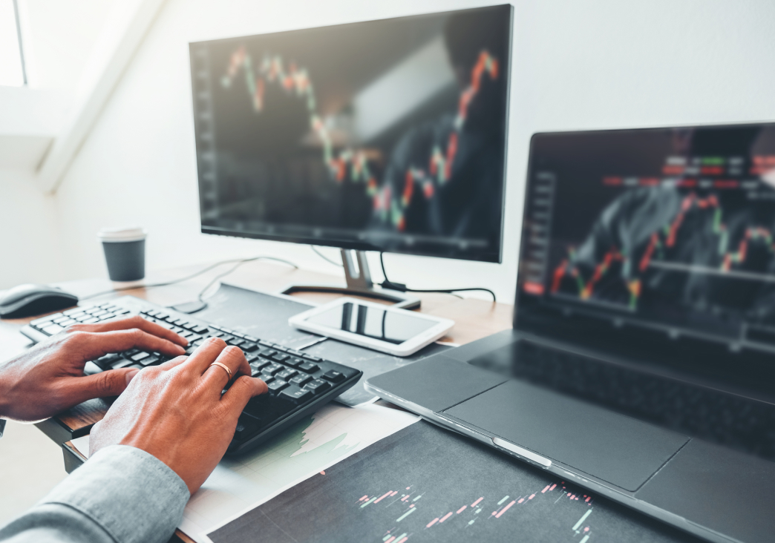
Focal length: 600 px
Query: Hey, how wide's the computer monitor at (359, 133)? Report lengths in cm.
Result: About 45.8 centimeters, judging by the image.
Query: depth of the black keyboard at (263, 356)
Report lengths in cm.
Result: It's roughly 67.3 centimeters from the lens.
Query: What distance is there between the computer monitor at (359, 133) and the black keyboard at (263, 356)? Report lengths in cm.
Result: Roughly 38.6 centimeters.
